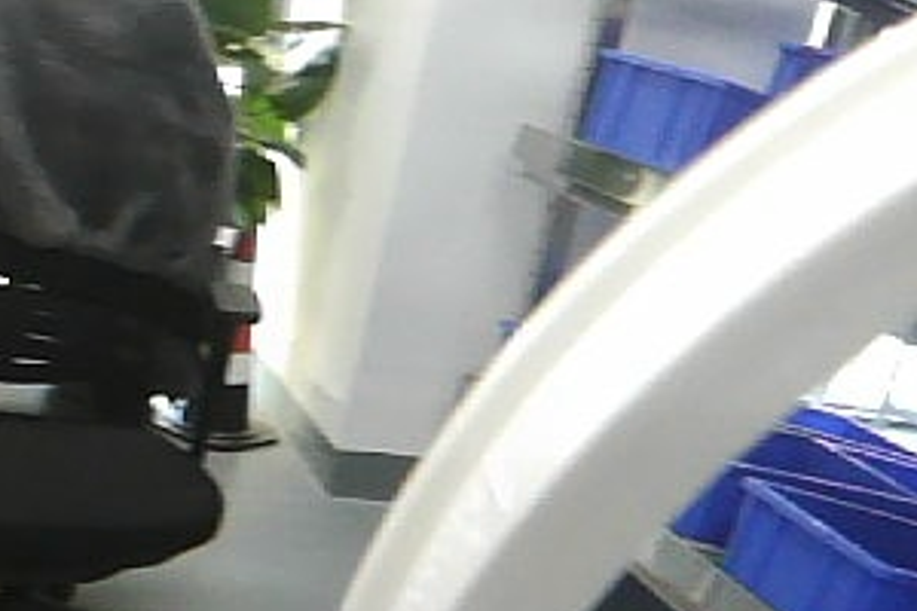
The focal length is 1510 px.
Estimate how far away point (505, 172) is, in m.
3.015
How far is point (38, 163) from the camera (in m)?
2.197
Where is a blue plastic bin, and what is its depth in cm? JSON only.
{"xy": [655, 111], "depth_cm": 250.1}
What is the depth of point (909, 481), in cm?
267.3
